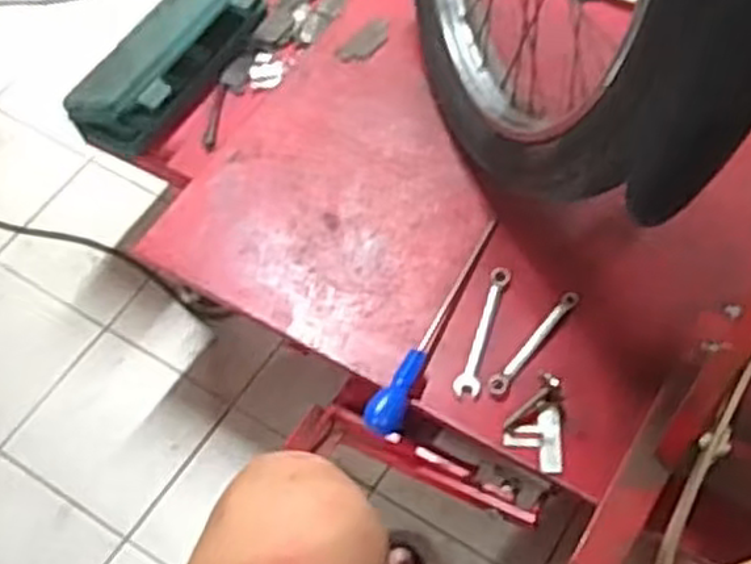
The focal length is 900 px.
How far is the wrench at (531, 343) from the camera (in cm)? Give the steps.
Edges: (572, 293), (490, 396)
Actual size across the view ≈ 13.0 cm
Size in pixels = sqrt((572 - 490)^2 + (396 - 293)^2) = 132 px
Distance from the camera = focal length * actual size / size in pixels = 900 * 13.0 / 132 = 88.6 cm
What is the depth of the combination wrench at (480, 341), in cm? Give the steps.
Edges: (505, 268), (462, 399)
Actual size across the view ≈ 13.8 cm
Size in pixels = sqrt((505 - 462)^2 + (399 - 268)^2) = 138 px
Distance from the camera = focal length * actual size / size in pixels = 900 * 13.8 / 138 = 90.0 cm
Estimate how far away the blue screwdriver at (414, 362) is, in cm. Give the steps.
Edges: (489, 221), (388, 437)
Actual size across the view ≈ 23.8 cm
Size in pixels = sqrt((489 - 388)^2 + (437 - 221)^2) = 238 px
Distance from the camera = focal length * actual size / size in pixels = 900 * 23.8 / 238 = 90.0 cm
